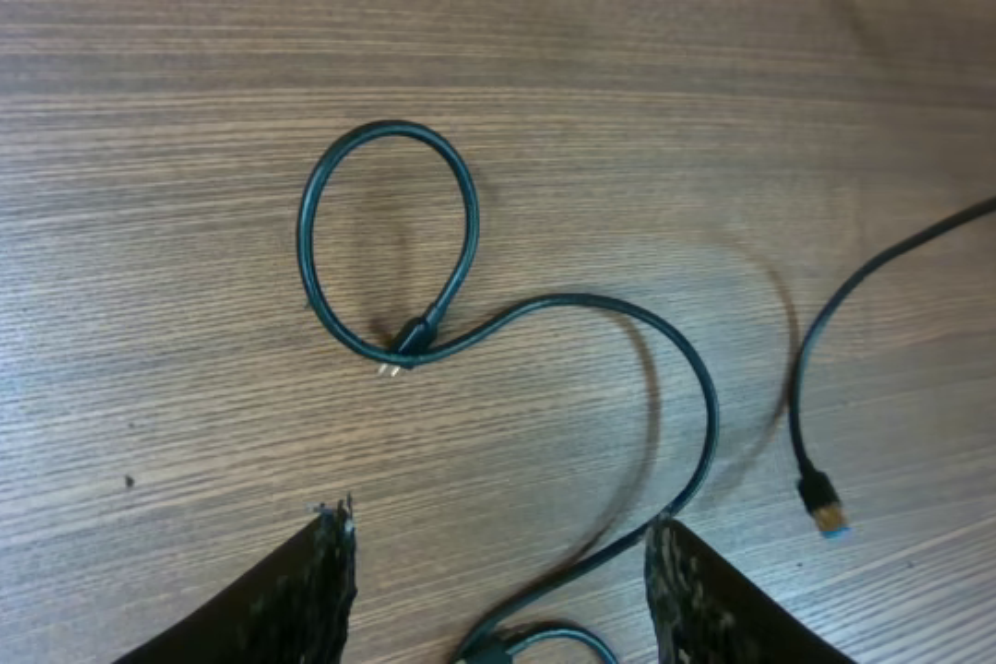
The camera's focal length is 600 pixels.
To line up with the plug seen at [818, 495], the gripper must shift right.
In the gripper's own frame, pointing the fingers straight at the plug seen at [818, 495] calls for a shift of 16.5 centimetres right and 14.6 centimetres down.
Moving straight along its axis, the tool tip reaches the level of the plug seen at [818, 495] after 17.8 centimetres.
